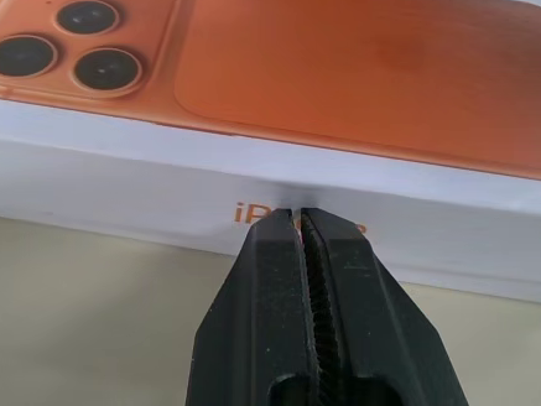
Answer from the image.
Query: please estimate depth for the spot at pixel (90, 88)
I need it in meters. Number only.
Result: 0.101
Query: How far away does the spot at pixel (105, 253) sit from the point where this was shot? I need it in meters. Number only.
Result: 0.118
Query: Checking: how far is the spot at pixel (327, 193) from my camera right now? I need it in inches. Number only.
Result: 3.8
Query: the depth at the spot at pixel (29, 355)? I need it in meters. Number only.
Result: 0.102
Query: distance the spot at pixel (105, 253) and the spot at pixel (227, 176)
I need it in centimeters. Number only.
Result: 4.4
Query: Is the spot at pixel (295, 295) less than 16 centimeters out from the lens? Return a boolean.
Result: true
